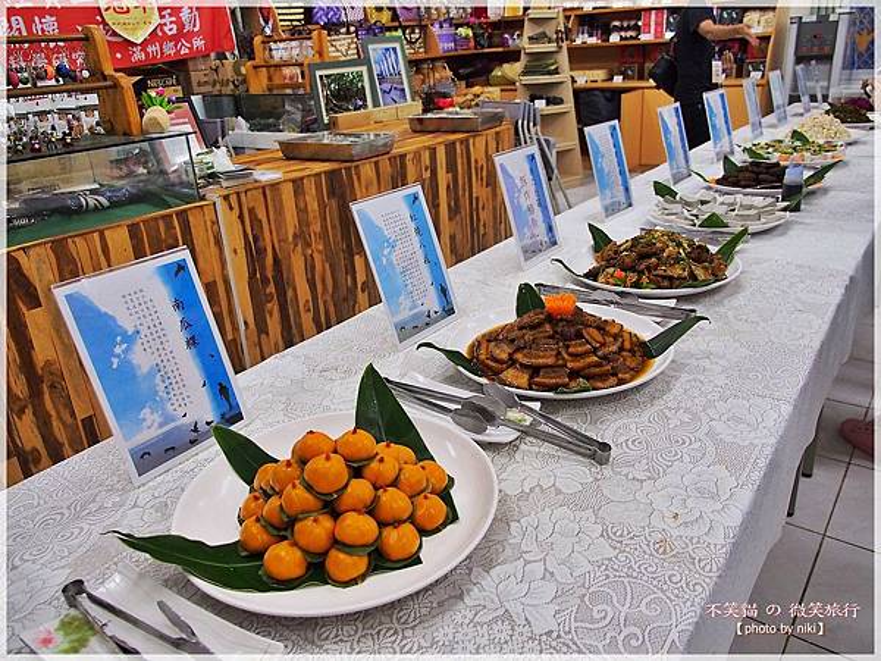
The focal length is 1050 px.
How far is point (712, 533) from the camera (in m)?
1.271
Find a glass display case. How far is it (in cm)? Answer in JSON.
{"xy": [96, 184], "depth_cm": 235.6}
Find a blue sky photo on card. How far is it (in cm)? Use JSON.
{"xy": [154, 360], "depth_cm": 140.9}
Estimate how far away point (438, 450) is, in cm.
138.3
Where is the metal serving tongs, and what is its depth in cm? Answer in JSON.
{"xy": [495, 417], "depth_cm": 147.6}
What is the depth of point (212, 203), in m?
2.648
